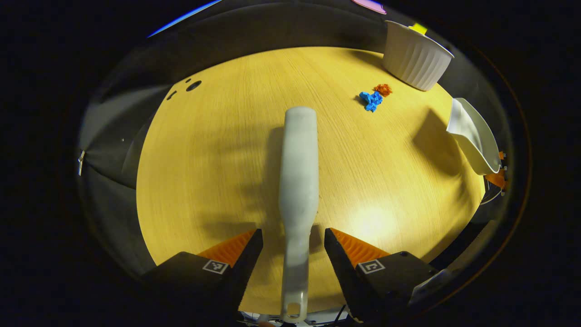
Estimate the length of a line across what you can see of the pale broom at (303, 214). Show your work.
Actual size ≈ 2.9 cm
Edge pixels: (280, 214), (316, 214)
Size in pixels = 316 - 280 = 36 px
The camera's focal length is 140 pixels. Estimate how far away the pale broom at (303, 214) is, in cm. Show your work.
Depth = focal length * actual size / size in pixels = 140 * 2.9 / 36 = 11.3 cm
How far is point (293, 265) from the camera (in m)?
0.094
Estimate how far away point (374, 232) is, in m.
0.153
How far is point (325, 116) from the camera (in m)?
0.203
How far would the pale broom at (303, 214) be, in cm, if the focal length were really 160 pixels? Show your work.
Depth = focal length * actual size / size in pixels = 160 * 2.9 / 36 = 12.9 cm
